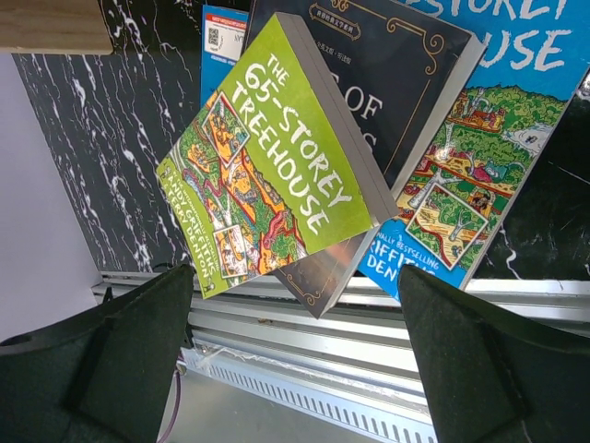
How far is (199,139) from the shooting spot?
0.275 m

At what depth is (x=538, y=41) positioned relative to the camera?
16.0cm

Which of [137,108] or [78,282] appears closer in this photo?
[137,108]

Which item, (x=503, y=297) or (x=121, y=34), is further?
(x=121, y=34)

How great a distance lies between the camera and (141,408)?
0.330 ft

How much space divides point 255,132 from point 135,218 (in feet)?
1.262

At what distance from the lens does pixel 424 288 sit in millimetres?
118

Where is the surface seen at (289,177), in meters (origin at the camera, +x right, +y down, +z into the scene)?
(-0.005, -0.029, 0.220)

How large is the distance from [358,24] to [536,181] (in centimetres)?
12.9

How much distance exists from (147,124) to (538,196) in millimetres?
410

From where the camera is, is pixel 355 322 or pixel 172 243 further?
pixel 172 243

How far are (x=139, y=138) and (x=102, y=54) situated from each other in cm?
11.4

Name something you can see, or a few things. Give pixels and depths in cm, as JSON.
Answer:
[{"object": "blue book", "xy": [479, 185], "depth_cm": 19.3}, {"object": "dark book", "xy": [396, 83], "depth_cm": 18.0}, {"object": "lime book", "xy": [277, 176], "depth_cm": 22.7}]

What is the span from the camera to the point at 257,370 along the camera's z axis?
0.451 metres

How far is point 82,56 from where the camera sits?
0.488 metres

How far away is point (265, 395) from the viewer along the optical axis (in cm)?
46.0

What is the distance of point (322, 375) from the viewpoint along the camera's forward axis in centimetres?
36.9

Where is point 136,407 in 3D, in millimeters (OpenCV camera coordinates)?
(-44, 50, 98)
